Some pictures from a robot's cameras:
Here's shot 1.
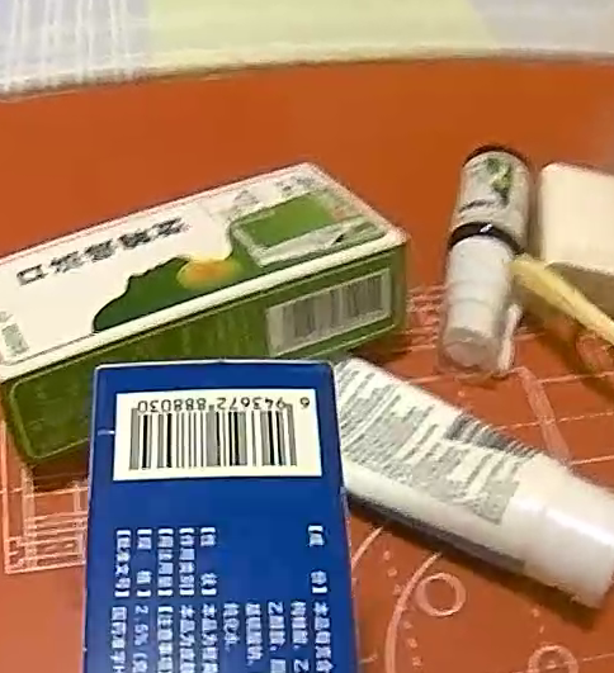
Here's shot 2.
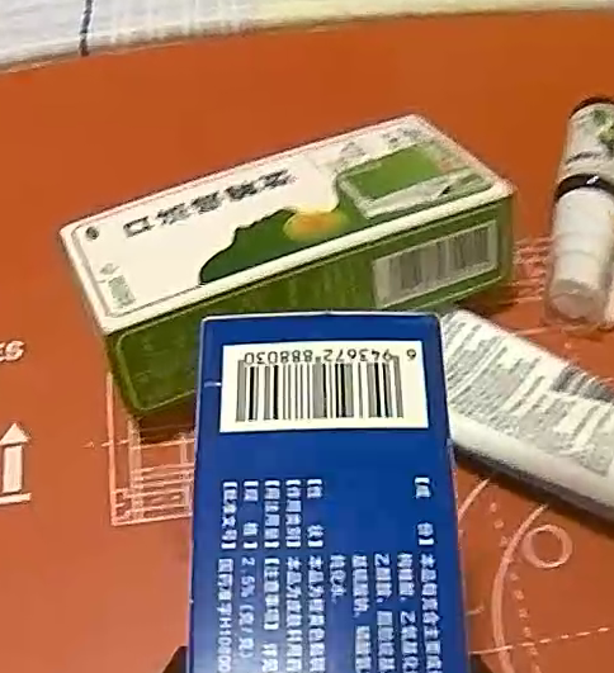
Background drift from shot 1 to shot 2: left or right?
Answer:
right
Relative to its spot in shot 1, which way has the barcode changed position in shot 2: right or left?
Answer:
right
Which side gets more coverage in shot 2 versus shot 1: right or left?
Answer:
left
